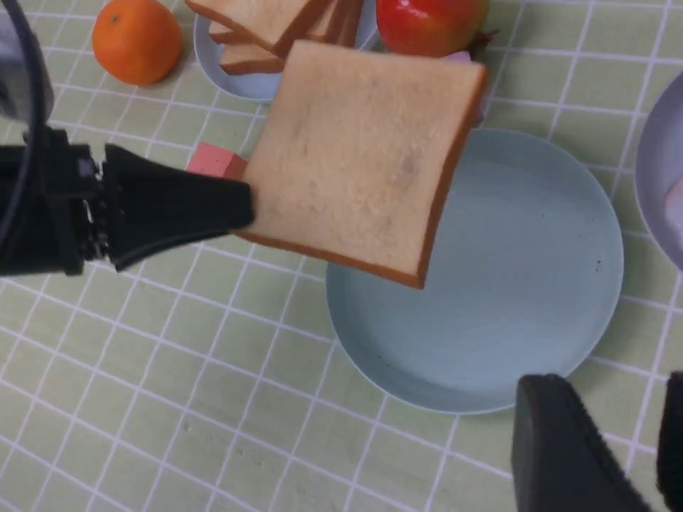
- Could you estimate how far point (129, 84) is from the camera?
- ~63.7 cm
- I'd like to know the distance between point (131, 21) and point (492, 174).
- ~34.0 cm
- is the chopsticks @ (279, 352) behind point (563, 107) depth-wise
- I can't spot any chopsticks.
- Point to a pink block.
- (213, 160)
